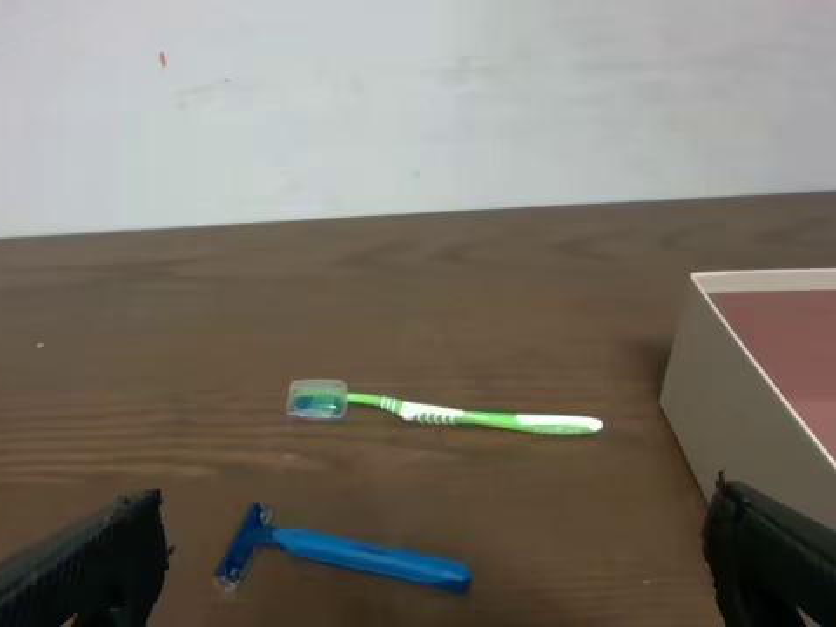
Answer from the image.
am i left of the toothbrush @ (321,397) No.
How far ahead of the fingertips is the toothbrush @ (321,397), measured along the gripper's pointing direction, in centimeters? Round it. 22
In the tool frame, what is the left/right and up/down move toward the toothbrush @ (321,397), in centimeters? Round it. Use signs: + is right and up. -6, -13
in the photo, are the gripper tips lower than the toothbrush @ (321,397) Yes.
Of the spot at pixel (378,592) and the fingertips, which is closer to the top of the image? The fingertips.
